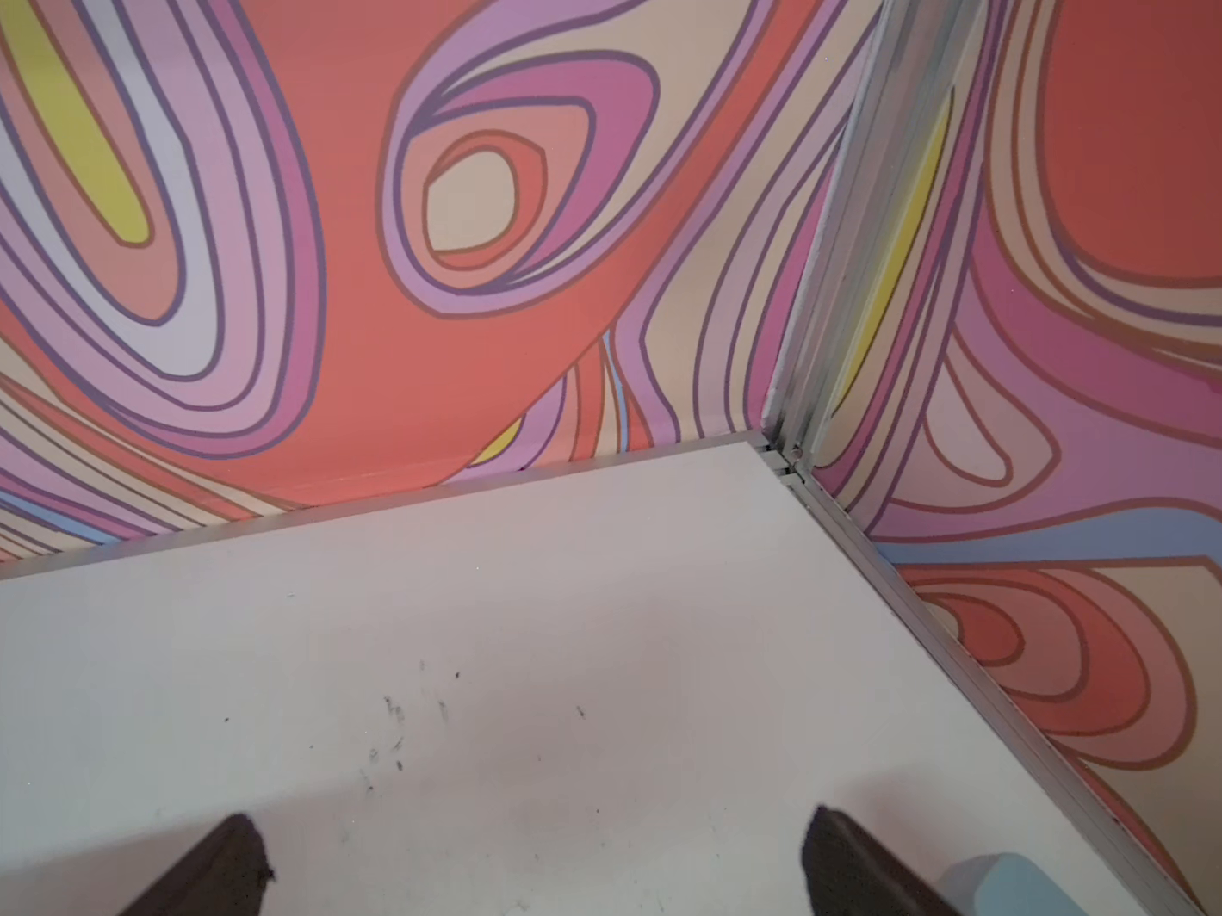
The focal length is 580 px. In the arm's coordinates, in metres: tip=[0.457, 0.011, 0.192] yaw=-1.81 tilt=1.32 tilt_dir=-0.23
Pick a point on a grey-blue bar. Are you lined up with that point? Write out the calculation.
Grey-blue bar: at (1020, 903)
Where the gripper would land if lowered vertically: below the picture
Gap right in the picture ≈ 0.161 m
Gap up in the picture ≈ 0.025 m
Picture right, in the arm's axes = (cos(yaw), sin(yaw)) = (cos(-1.81), sin(-1.81)) = (-0.237, -0.972)
Picture up, in the arm's axes = (-sin(yaw), cos(yaw)) = (0.972, -0.237)
Move = gap right × picture right + gap up × picture up = 0.161 × (-0.237, -0.972) + 0.025 × (0.972, -0.237) = (-0.014, -0.162) m
Target = tip + move = (0.457, 0.011) + (-0.014, -0.162) = (0.443, -0.151) m
Length of the move = √((-0.014)² + (-0.162)²) = 0.163 m
Lined up (within 0.02 m)? 0.163 ≥ 0.02, so no
